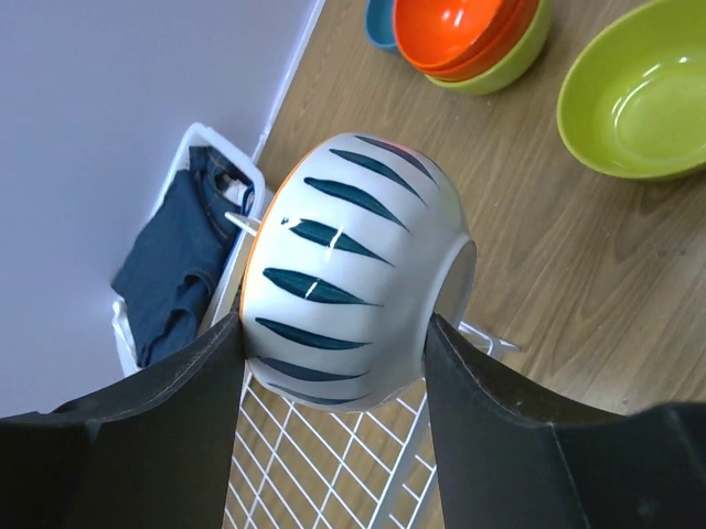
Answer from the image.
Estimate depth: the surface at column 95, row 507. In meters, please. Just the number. 0.060
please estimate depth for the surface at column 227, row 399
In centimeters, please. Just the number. 11.1
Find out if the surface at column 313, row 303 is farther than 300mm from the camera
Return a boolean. false
